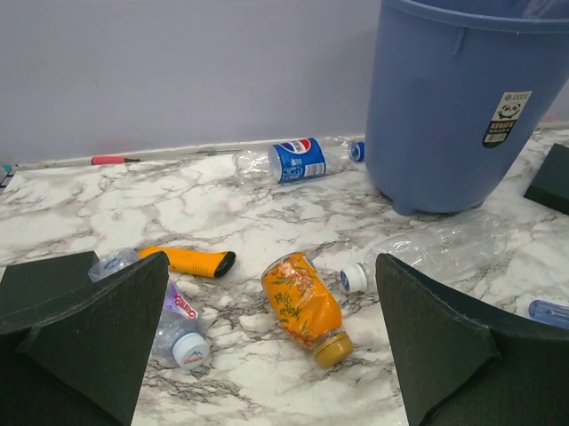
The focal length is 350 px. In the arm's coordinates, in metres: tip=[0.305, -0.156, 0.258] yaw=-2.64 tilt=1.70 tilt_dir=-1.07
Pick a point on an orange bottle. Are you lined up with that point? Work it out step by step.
Orange bottle: pixel (307, 311)
Going straight down, the gripper lands: below the image
Offset right in the image: about 0.030 m
Offset up in the image: about 0.098 m
Image right, in the arm's axes = (cos(yaw), sin(yaw)) = (cos(-2.64), sin(-2.64)) = (-0.877, -0.481)
Image up, in the arm's axes = (-sin(yaw), cos(yaw)) = (0.481, -0.877)
Move = offset right * image right + offset up * image up = 0.030 * (-0.877, -0.481) + 0.098 * (0.481, -0.877) = (0.021, -0.100) m
New position = tip + move = (0.305, -0.156) + (0.021, -0.100) = (0.326, -0.256) m
Distance to move = sqrt(0.021^2 + (-0.100)^2) = 0.102 m
Lined up (within 0.02 m)? 0.102 >= 0.02, so no
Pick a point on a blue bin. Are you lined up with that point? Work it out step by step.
Blue bin: pixel (468, 71)
Going straight down, the gripper lands: below the image
Offset right in the image: about 0.187 m
Offset up in the image: about 0.251 m
Image right, in the arm's axes = (cos(yaw), sin(yaw)) = (cos(-2.64), sin(-2.64)) = (-0.877, -0.481)
Image up, in the arm's axes = (-sin(yaw), cos(yaw)) = (0.481, -0.877)
Move = offset right * image right + offset up * image up = 0.187 * (-0.877, -0.481) + 0.251 * (0.481, -0.877) = (-0.043, -0.310) m
New position = tip + move = (0.305, -0.156) + (-0.043, -0.310) = (0.262, -0.466) m
Distance to move = sqrt((-0.043)^2 + (-0.310)^2) = 0.313 m
Lined up (within 0.02 m)? 0.313 >= 0.02, so no
